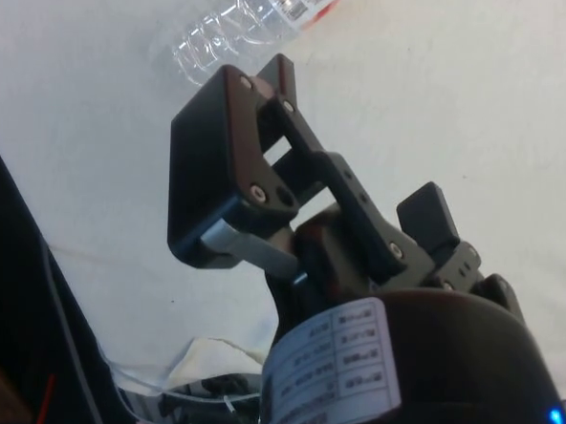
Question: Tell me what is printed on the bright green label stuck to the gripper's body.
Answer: The label on the gripper's body is white rather than green, and its small print is too blurry to read.

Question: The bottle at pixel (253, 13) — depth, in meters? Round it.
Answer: 0.43 m.

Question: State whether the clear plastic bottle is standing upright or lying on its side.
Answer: The bottle is lying on its side.

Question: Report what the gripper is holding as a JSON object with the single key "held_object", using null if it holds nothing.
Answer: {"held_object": null}

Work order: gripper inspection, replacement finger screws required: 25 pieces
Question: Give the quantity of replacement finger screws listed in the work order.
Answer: The work order lists 25 pieces.

